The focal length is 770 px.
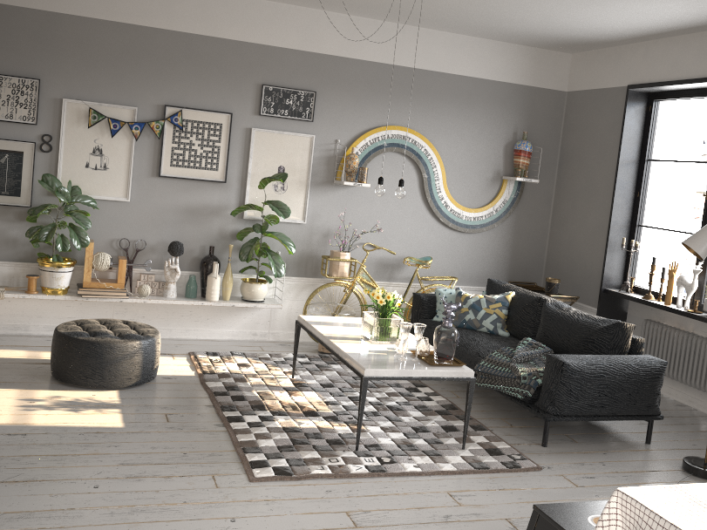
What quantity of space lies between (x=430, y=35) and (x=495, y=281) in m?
2.37

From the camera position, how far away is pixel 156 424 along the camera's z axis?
463 centimetres

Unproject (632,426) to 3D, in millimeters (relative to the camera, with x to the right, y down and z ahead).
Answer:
(2011, 1163, 5643)

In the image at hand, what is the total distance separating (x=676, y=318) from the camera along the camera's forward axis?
21.6 ft

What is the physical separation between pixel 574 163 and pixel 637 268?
119 centimetres

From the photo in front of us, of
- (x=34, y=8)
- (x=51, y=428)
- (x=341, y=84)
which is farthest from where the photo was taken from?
(x=341, y=84)

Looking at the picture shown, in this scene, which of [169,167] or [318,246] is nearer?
[169,167]

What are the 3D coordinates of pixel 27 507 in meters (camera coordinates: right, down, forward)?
(-1.44, 1.07, 3.45)

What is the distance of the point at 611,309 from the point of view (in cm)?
709

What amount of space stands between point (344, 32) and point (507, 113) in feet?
6.01

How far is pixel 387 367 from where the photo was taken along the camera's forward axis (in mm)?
4539

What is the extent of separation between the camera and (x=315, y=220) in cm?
704

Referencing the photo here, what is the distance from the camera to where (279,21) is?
665 centimetres

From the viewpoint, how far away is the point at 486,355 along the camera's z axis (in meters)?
5.75

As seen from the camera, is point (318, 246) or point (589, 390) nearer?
point (589, 390)

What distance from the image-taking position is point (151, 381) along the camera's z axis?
5453 millimetres

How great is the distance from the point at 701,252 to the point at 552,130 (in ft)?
11.0

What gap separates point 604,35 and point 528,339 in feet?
9.27

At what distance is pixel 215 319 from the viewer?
6.87 meters

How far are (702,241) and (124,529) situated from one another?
3564 mm

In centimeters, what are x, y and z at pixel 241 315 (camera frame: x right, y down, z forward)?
(-101, 46, 695)

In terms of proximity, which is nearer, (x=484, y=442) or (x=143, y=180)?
(x=484, y=442)

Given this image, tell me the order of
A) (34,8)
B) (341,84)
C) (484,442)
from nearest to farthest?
(484,442) < (34,8) < (341,84)
